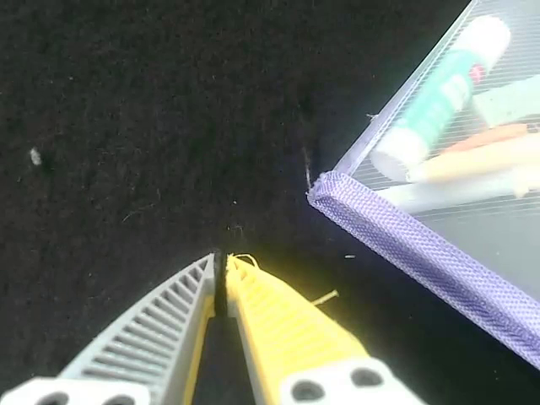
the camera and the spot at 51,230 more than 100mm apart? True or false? True
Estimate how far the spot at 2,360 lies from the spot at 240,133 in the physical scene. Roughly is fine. Best guess: 15cm.
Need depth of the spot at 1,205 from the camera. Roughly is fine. 20cm or so.
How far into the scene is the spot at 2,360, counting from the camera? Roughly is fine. It's about 17cm away.
